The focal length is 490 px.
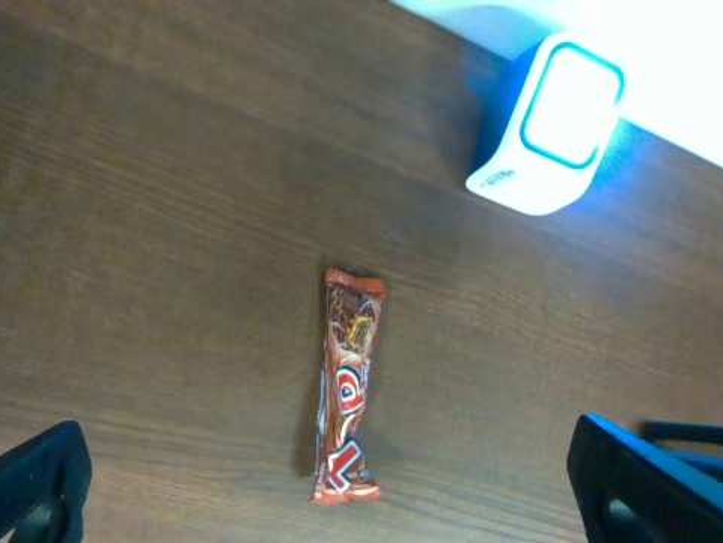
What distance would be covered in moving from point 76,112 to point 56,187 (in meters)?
0.06

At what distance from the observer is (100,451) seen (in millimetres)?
325

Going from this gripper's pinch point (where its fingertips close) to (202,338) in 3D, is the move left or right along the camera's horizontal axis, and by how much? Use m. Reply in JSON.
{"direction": "left", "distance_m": 0.112}

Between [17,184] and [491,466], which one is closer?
[17,184]

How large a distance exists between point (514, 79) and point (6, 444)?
471 millimetres

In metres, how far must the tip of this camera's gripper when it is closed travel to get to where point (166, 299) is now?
0.29

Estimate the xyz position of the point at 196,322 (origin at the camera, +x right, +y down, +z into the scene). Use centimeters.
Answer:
(-12.3, 3.8, 35.7)

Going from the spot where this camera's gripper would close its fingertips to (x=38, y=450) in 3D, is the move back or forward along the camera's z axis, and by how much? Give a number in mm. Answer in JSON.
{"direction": "back", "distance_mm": 18}

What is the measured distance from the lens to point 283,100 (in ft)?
1.31

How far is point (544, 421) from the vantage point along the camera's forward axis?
0.45 metres

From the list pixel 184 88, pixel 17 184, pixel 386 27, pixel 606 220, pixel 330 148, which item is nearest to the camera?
pixel 17 184

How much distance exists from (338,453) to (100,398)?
17.2cm

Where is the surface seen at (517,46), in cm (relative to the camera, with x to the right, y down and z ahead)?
(14.5, -21.1, 46.5)

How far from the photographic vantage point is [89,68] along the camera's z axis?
1.141 feet

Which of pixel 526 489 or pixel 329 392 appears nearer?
pixel 329 392

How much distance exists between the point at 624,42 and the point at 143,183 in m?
0.41

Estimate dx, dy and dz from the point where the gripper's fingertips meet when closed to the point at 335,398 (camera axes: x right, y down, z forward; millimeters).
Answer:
(-14, 61, 270)

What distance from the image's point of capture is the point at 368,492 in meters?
0.36

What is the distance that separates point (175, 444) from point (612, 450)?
12.85 inches

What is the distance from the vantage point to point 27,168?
32.7 centimetres

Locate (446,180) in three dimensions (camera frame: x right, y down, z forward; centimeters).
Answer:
(7.5, -8.2, 44.4)

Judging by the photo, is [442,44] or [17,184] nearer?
[17,184]

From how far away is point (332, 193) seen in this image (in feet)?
1.33

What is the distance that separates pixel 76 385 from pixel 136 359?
0.138 feet

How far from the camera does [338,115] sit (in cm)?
41.3

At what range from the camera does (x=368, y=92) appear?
0.43 meters

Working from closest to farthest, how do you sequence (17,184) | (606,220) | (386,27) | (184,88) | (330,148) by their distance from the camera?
(17,184) → (184,88) → (330,148) → (386,27) → (606,220)
